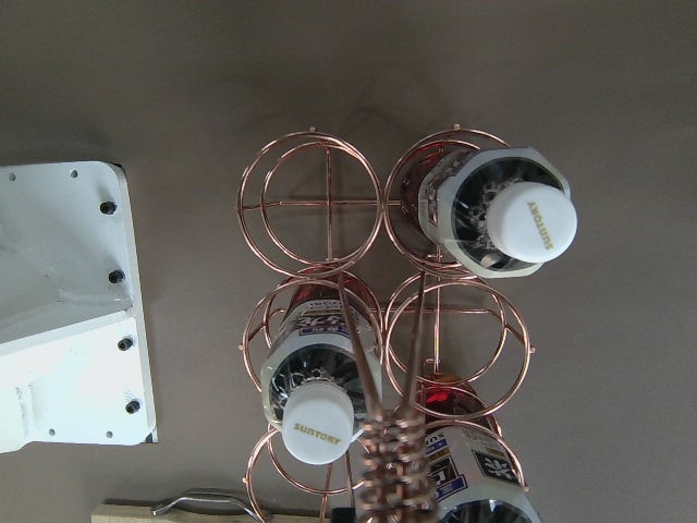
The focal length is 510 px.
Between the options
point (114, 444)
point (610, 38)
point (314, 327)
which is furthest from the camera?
point (114, 444)

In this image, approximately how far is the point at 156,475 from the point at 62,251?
227mm

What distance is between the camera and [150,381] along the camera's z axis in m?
0.46

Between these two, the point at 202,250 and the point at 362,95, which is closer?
the point at 362,95

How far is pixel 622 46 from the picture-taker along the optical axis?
36.7 cm

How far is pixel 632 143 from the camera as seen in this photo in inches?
14.86

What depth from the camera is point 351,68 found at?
39.4cm

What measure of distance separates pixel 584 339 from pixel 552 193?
10.25 inches

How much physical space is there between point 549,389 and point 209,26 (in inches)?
15.87

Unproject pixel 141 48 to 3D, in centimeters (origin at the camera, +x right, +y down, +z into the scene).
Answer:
(-17.0, -17.7, 41.4)

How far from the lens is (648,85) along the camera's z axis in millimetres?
369

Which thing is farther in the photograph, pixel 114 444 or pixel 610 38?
pixel 114 444

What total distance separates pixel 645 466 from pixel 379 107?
36.7cm

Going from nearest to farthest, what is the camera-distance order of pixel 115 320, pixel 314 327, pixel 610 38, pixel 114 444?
pixel 314 327
pixel 610 38
pixel 115 320
pixel 114 444

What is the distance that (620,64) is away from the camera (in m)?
0.37

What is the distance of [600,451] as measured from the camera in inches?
16.62

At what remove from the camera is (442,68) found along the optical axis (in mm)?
385

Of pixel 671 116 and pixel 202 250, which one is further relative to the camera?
pixel 202 250

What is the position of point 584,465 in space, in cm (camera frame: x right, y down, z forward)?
(19.8, 17.0, 42.6)

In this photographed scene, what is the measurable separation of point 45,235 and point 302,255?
22.7cm

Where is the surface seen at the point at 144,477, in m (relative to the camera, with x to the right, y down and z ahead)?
(-0.196, 0.204, 0.485)

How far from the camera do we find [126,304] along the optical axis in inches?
17.29

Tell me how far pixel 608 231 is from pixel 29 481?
0.58 meters
